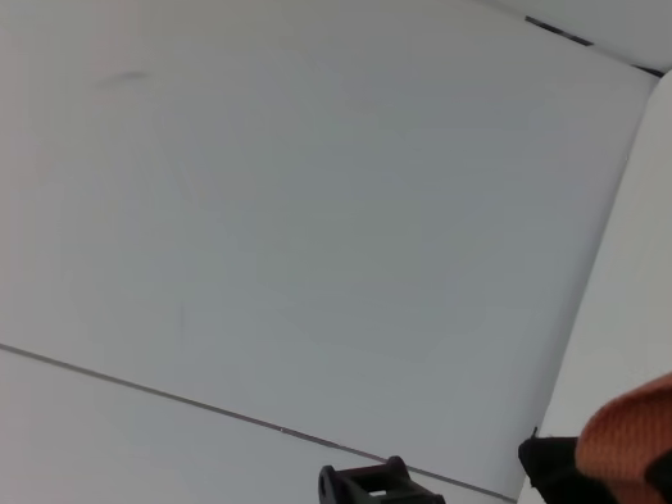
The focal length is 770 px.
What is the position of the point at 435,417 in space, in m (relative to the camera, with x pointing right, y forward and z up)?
(0.086, 0.670, -0.143)

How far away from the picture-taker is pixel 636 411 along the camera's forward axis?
7.53 inches

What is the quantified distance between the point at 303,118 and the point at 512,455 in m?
0.344

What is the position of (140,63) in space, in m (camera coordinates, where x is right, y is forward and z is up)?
(-0.159, 0.639, 0.153)

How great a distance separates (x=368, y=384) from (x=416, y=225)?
0.143m

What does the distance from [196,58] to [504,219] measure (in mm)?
294

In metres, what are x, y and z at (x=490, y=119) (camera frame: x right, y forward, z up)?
(0.134, 0.673, 0.114)

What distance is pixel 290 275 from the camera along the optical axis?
654 millimetres

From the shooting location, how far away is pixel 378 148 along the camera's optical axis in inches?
26.10

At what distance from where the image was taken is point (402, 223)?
26.20 inches

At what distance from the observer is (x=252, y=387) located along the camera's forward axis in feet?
2.131

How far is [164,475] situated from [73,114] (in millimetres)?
301

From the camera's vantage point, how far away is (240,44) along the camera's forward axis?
0.649 meters

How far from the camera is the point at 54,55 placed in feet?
2.070

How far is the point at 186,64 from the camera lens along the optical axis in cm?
64.4

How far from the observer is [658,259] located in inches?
23.04

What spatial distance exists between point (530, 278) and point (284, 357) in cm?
22.5

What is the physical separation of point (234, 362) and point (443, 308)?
18.4cm
